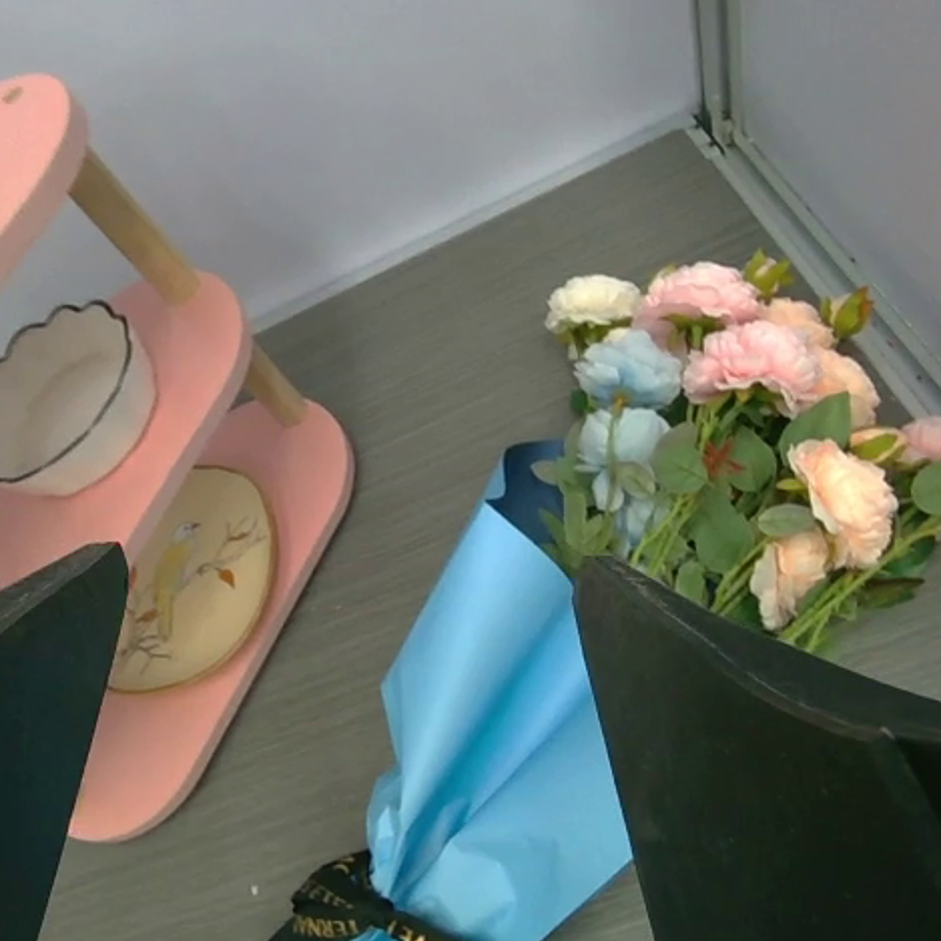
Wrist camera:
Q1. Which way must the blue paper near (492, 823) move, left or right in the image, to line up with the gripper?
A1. Left

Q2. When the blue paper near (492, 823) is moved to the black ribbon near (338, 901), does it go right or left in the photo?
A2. Left

